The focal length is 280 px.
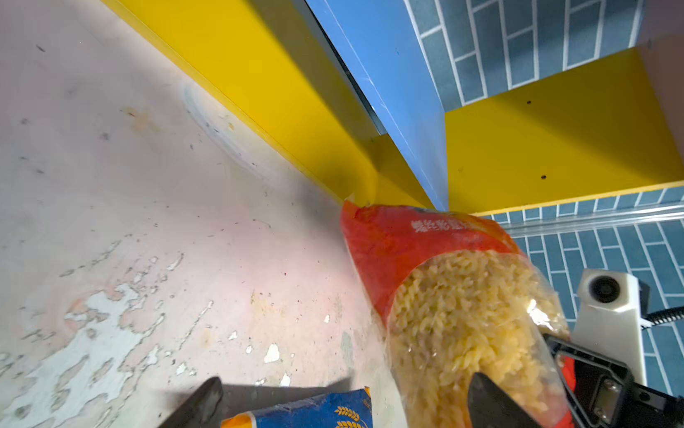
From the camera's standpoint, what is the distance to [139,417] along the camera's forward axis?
18.7cm

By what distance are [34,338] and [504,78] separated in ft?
2.191

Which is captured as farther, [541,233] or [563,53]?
[541,233]

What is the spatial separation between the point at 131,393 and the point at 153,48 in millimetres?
246

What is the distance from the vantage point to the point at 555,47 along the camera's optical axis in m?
0.465

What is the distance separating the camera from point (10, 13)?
0.559ft

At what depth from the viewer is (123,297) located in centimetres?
19.1

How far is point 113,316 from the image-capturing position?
0.185 meters

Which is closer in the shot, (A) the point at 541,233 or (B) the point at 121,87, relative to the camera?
(B) the point at 121,87

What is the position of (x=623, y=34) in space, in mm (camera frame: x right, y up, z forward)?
(431, 256, 435)

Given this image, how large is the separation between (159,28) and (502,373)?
33.4 centimetres

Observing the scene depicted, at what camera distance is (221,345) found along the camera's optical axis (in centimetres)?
24.4

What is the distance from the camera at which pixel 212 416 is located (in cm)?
8.0

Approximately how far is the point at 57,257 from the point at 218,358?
135mm

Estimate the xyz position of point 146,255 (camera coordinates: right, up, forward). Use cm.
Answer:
(-14.5, -2.9, 20.7)

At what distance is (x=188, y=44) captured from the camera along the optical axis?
25.1 cm

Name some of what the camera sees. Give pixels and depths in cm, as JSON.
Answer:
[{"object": "blue-orange bag", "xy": [309, 423], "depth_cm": 27.0}]

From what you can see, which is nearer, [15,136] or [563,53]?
[15,136]
